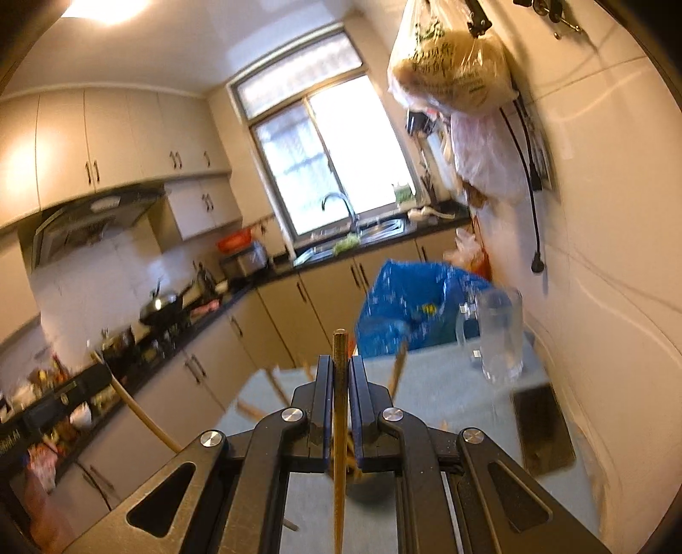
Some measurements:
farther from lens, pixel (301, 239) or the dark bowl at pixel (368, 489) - pixel (301, 239)
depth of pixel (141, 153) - 109.9 cm
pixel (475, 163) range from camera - 49.4 cm
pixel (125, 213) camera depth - 107.6 cm
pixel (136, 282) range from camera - 136.6 cm
